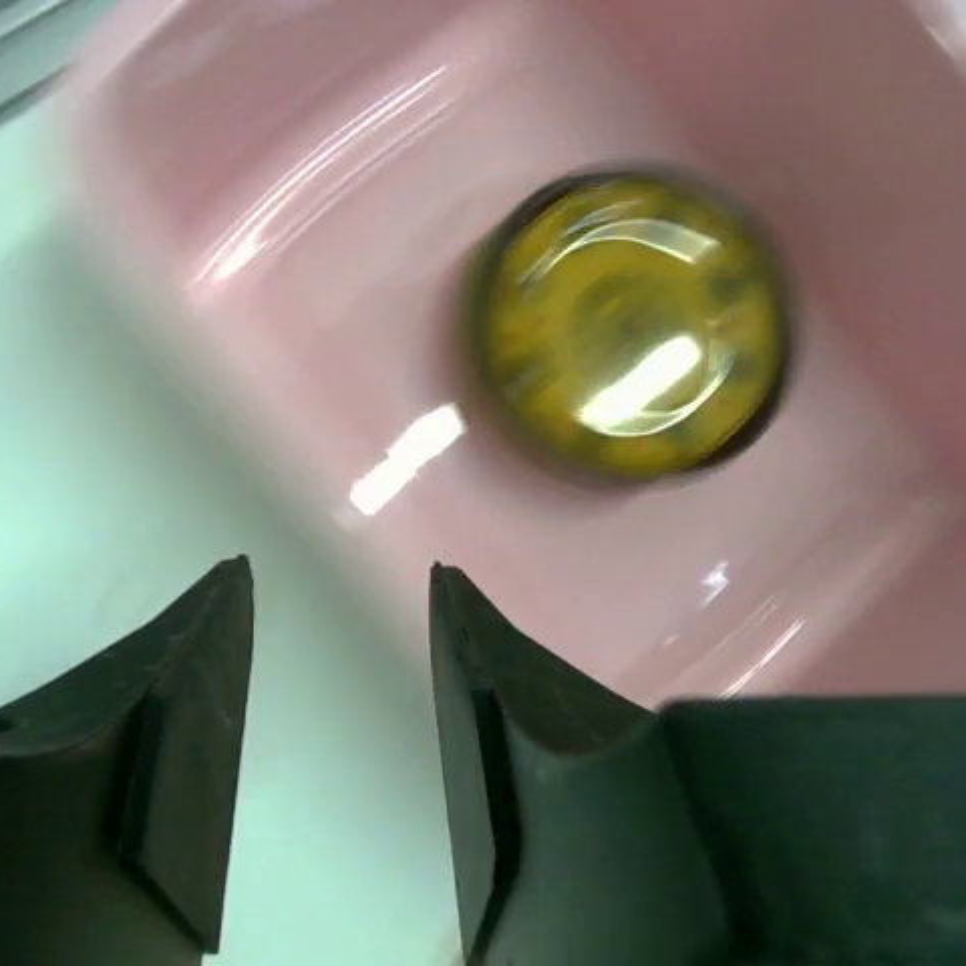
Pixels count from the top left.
Prompt: Suppose the arm on whichever side of the frame is closer handles the pink plastic bin at x=296, y=166. Is that the left-side arm?
Response: yes

Prompt: Would turning the camera right reduce the error in centring the pink plastic bin at x=296, y=166?
Response: no

Prompt: If this photo were printed on thin paper, held up to a light and viewed from the back, on which side would the amber-yellow plate at x=630, y=312 be: left or right?
Response: left

Prompt: If we cropped this photo down to only its right half, would the part of the amber-yellow plate at x=630, y=312 still be in it?
Response: yes

